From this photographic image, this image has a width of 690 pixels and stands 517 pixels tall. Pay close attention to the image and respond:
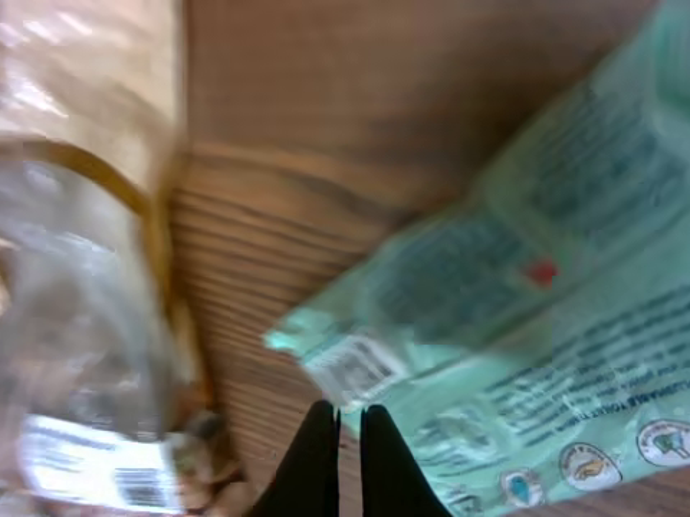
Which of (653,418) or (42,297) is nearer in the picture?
(653,418)

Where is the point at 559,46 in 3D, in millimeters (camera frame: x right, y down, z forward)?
(48, -47, 101)

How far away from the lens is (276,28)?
4.96 inches

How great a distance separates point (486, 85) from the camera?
109 millimetres

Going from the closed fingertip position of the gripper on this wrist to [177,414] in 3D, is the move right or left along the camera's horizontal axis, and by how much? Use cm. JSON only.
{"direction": "left", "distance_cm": 5.7}

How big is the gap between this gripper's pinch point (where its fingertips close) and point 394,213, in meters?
0.06

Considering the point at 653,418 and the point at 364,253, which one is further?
the point at 364,253

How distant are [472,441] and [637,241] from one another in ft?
0.21

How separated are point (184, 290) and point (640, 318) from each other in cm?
13.6

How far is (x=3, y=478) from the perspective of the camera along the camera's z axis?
0.17 metres

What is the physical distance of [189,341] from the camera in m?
0.16

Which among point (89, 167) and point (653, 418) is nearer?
point (653, 418)

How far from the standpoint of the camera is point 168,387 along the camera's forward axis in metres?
0.15

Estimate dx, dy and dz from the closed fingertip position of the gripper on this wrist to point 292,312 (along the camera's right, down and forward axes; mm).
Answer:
(-20, -17, 54)

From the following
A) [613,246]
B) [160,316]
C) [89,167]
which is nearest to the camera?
[613,246]

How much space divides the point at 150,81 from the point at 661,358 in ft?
0.48

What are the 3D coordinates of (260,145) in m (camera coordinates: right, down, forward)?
(-0.024, -0.033, 0.137)

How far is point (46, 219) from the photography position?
13.0 centimetres

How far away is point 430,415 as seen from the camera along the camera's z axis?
0.392ft

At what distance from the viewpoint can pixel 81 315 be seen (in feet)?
0.49

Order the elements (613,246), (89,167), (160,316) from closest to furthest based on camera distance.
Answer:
(613,246) → (89,167) → (160,316)

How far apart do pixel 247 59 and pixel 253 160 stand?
0.092 feet

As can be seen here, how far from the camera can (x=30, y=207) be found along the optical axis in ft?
0.43

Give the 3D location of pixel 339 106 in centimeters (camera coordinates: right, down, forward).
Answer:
(-0.1, -4.1, 12.5)

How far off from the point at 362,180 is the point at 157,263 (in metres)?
0.07

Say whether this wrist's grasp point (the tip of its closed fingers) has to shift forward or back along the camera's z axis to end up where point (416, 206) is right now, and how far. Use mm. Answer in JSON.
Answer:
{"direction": "forward", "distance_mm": 29}

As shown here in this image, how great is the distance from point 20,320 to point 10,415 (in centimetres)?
3.2
